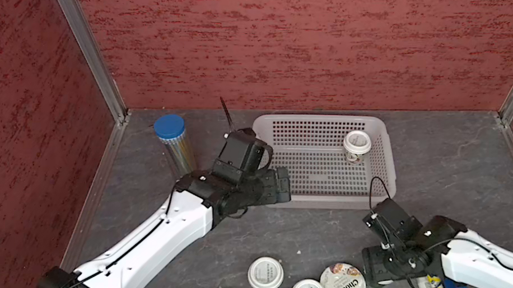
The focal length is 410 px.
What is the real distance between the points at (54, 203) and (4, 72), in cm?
32.1
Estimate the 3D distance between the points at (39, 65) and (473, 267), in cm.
93.4
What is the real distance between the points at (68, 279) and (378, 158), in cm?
76.5
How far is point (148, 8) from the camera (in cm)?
100.4
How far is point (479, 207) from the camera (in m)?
1.03
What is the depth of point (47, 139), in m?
0.92
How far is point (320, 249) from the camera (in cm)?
95.2
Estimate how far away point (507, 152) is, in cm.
116.1
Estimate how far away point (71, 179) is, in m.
1.02
